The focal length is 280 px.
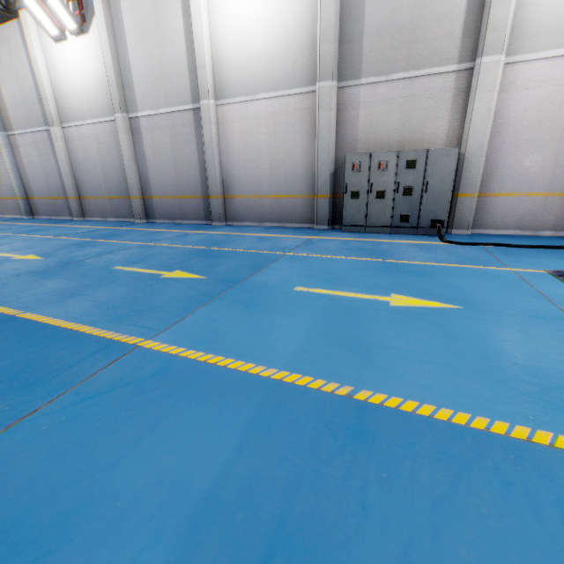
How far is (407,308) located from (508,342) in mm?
985

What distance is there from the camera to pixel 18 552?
46.5 inches

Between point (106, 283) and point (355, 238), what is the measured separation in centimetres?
585

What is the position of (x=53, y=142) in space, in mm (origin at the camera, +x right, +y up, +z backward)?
(-10168, 6211, -12539)

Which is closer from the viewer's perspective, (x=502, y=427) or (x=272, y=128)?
(x=502, y=427)

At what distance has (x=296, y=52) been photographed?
8.16m

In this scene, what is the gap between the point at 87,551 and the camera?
1.18 metres

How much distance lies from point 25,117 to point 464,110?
17.8 metres

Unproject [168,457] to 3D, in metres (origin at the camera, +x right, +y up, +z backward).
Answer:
(-0.63, -0.98, -1.58)

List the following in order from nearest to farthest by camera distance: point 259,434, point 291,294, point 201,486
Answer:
point 201,486
point 259,434
point 291,294

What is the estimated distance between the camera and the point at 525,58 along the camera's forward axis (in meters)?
6.50

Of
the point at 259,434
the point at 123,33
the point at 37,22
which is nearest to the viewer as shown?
the point at 259,434

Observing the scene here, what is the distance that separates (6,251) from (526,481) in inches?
393

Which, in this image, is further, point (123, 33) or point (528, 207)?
point (123, 33)

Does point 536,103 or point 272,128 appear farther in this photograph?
point 272,128

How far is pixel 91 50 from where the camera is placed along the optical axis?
1065 centimetres

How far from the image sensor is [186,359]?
97.3 inches

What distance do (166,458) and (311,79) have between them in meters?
9.70

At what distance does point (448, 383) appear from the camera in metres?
2.10

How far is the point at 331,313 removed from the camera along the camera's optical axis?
10.8 ft

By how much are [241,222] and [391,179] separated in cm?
539

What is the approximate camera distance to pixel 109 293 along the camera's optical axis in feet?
13.3

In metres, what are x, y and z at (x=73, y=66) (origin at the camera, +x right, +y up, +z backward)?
(-8.25, 8.53, -11.16)
